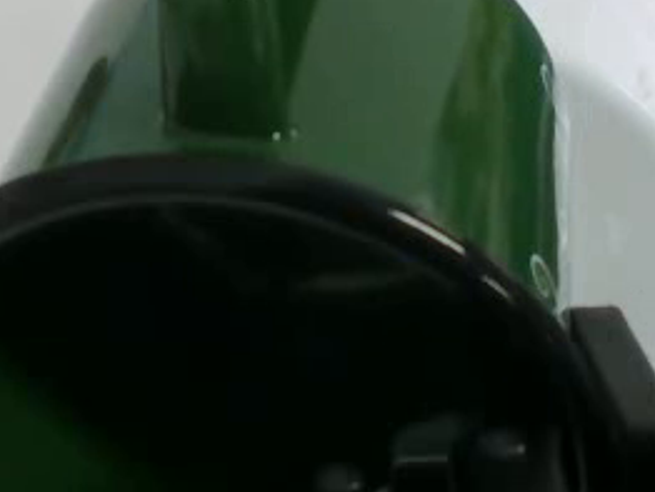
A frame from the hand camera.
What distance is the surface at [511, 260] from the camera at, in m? 0.167 m.
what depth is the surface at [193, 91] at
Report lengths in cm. 15.5 cm.
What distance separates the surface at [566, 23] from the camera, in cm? 51.6 cm.
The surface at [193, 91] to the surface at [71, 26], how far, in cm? 29.4 cm.
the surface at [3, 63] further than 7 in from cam Yes.
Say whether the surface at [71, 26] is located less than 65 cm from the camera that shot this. Yes.
